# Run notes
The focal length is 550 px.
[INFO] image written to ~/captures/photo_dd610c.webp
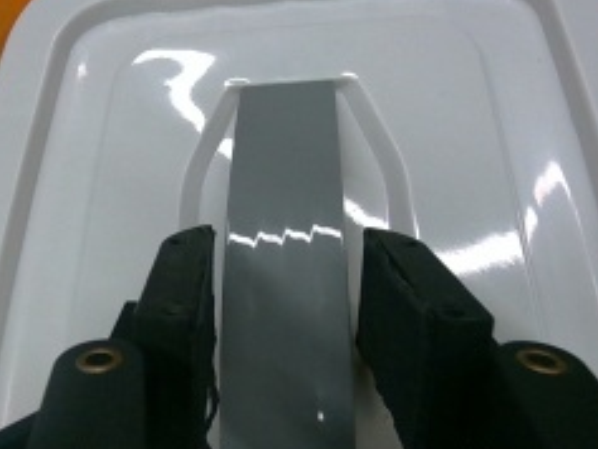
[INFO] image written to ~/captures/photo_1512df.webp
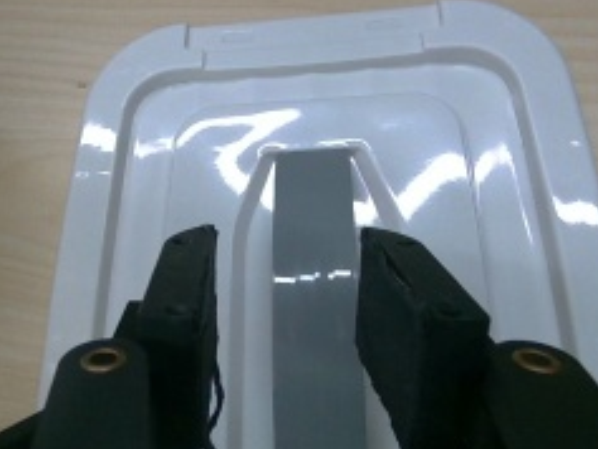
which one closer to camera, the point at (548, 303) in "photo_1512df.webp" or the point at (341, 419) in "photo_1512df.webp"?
The point at (341, 419) in "photo_1512df.webp" sits closer.

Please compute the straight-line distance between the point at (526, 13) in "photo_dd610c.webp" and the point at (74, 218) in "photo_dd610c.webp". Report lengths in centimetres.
approx 15.8 centimeters

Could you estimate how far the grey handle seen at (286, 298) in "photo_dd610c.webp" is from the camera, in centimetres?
I'd say 10.6 centimeters.

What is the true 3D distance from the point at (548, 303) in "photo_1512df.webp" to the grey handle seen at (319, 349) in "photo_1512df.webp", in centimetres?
Somewhere around 7.0 centimeters.

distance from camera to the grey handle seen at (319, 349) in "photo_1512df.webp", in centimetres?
That's 14.9 centimeters.

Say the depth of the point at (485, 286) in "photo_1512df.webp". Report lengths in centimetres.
Somewhere near 17.0 centimeters.

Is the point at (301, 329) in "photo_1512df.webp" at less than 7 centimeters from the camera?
no

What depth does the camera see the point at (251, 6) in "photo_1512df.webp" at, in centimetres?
Approximately 22.0 centimeters.

